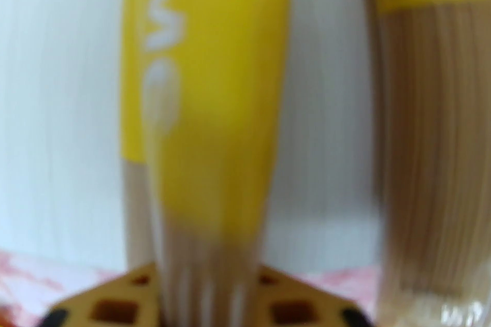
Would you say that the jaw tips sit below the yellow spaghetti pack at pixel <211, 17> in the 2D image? yes
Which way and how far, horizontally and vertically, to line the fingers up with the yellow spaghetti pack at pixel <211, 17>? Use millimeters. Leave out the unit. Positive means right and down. -1, -72
